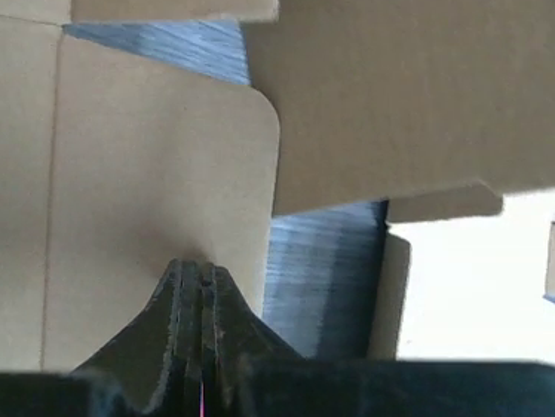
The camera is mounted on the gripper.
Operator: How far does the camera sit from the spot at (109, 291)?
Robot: 15.3 centimetres
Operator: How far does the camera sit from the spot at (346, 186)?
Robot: 14.7 centimetres
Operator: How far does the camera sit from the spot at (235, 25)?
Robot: 19.7 centimetres
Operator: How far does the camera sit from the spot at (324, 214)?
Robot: 24.5 centimetres
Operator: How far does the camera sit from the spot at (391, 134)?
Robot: 13.4 centimetres
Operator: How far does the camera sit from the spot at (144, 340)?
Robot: 9.1 centimetres
